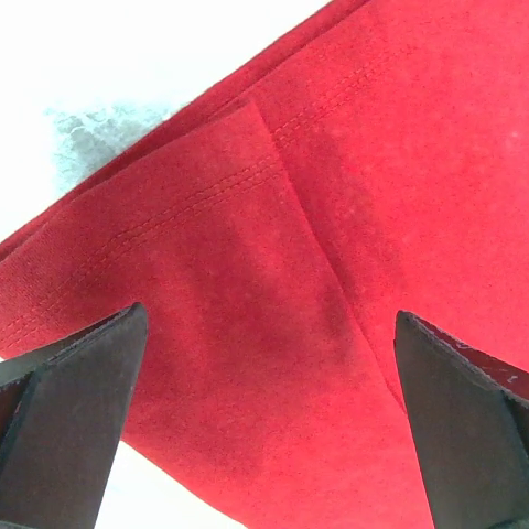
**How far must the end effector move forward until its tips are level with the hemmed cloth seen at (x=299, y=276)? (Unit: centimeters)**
3.3 centimetres.

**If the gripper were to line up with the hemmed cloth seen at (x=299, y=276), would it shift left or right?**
Right.

